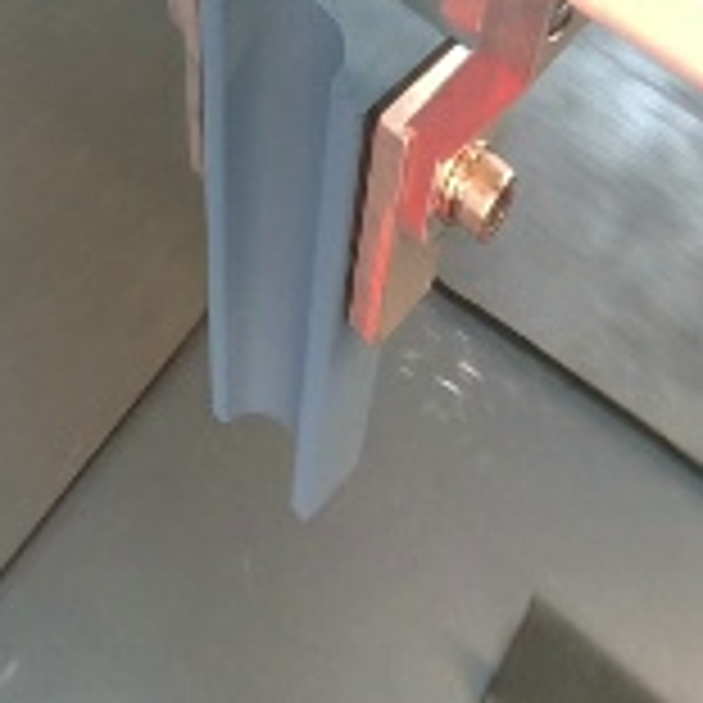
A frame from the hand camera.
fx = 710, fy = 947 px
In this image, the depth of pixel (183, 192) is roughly 0.388 metres.
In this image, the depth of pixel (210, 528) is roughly 0.350 metres.
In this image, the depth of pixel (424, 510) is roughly 0.372 metres.
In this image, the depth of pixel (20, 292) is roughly 0.322 metres.
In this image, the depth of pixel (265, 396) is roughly 0.196 metres.
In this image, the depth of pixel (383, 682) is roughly 0.330 metres.
